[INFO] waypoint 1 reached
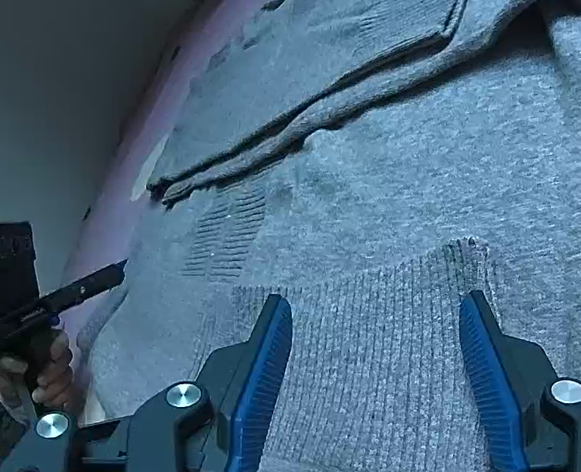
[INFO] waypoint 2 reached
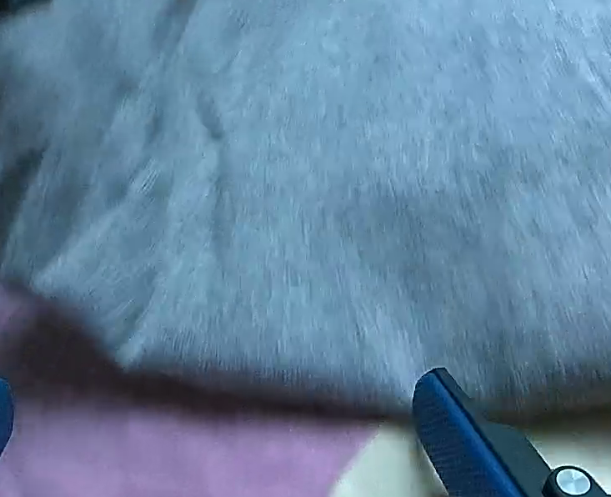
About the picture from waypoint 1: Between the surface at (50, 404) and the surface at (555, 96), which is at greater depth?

surface at (50, 404)

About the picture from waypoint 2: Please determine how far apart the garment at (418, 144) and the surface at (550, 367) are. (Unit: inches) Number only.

3.2

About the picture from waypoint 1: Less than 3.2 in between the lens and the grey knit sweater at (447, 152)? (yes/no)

No

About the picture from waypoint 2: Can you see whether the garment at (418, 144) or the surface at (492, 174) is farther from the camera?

garment at (418, 144)

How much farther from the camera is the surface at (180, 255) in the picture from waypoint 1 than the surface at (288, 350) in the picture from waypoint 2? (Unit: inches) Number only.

7.7

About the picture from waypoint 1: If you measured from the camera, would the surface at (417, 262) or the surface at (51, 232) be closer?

surface at (417, 262)

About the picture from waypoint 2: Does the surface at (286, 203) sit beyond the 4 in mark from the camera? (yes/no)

Yes

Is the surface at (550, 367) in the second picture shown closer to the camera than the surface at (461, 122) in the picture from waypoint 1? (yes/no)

Yes

